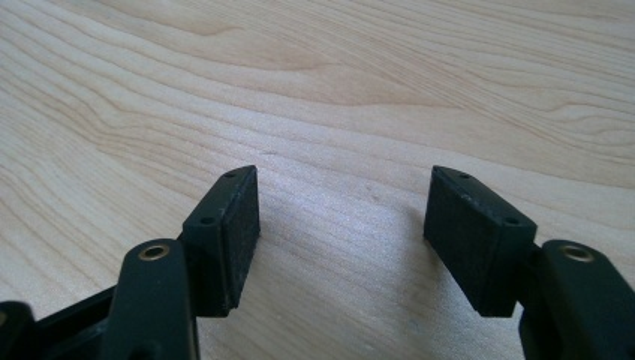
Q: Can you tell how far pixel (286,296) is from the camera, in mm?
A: Roughly 103 millimeters from the viewpoint.
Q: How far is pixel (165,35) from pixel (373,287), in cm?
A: 15 centimeters
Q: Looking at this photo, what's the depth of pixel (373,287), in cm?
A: 10 centimeters.
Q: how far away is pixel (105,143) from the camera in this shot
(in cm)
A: I'd estimate 13 centimeters.
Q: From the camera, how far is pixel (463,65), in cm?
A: Roughly 15 centimeters from the viewpoint.
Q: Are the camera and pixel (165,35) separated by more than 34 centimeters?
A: no
